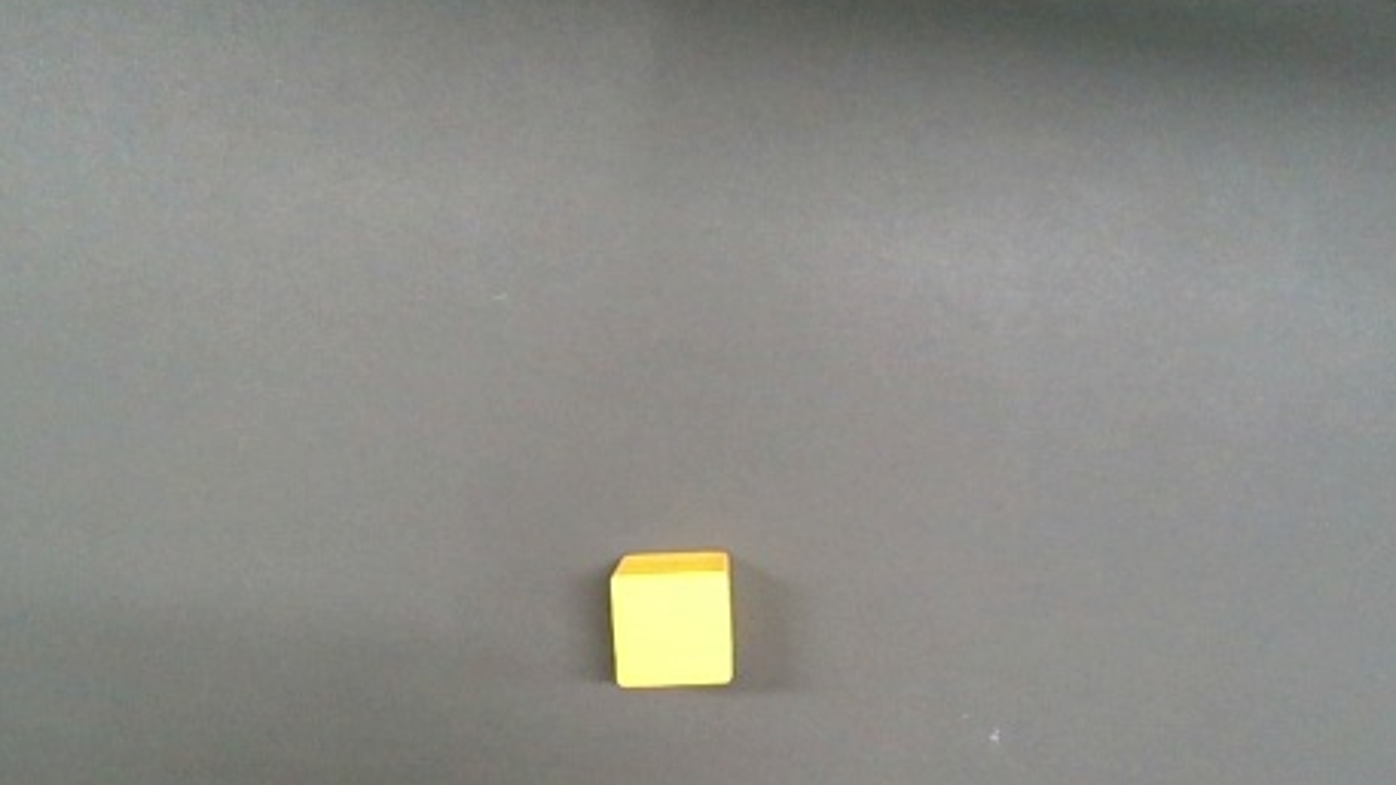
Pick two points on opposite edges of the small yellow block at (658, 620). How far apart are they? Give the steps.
Actual size ≈ 5.0 cm
Edges: (616, 622), (732, 617)
Apparent size = √((732 − 616)² + (622 − 617)²) = 116 px
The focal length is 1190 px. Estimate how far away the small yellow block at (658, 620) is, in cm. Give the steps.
Distance from the camera = focal length × actual size ÷ apparent size = 1190 × 5.0 ÷ 116 = 51.3 cm
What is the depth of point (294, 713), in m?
0.578
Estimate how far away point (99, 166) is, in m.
0.537
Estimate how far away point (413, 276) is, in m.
0.540
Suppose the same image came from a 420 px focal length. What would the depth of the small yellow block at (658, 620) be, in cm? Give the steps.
Distance from the camera = focal length × actual size ÷ apparent size = 420 × 5.0 ÷ 116 = 18.1 cm
